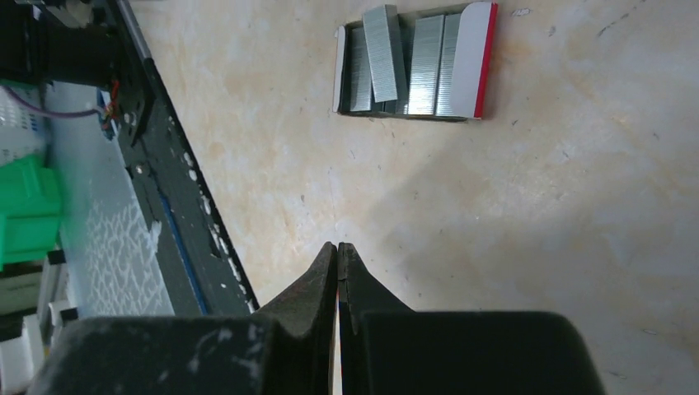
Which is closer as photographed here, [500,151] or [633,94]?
[633,94]

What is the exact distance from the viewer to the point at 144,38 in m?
0.349

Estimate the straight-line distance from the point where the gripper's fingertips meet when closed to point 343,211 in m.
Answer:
0.038

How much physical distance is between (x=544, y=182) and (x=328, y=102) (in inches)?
4.33

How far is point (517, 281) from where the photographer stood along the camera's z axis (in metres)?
0.128

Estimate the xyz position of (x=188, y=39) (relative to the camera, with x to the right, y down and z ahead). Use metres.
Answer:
(-0.130, -0.129, 0.284)

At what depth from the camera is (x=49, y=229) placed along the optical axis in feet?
2.124

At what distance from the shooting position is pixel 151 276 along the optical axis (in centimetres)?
36.3

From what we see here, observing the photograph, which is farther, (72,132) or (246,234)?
(72,132)

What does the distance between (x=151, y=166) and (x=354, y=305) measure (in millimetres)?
333

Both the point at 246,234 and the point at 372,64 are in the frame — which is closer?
the point at 372,64

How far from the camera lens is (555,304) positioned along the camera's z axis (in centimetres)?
12.0

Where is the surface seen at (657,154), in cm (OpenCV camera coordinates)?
(8.7, -1.3, 10.0)

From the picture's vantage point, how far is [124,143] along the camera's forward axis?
385 millimetres

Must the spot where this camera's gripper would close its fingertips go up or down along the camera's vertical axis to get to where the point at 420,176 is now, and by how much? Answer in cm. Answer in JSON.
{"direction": "up", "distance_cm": 3.0}

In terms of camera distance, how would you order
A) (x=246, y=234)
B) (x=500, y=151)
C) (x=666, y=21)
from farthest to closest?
(x=246, y=234), (x=500, y=151), (x=666, y=21)

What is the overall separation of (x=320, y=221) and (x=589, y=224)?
125 mm

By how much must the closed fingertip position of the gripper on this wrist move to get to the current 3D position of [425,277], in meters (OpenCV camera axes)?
(0.037, 0.013, 0.005)

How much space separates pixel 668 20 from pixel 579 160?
42 millimetres

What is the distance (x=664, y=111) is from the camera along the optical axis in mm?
98

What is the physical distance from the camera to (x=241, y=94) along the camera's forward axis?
0.784 feet

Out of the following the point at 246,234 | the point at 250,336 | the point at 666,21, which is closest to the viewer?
the point at 250,336

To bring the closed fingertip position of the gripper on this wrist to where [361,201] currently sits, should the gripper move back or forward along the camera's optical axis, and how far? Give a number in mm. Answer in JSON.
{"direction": "forward", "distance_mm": 26}

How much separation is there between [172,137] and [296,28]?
0.588 ft

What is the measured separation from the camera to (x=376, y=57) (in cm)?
14.7

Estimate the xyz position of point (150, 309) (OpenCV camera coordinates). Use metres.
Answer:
(-0.210, 0.115, 0.372)
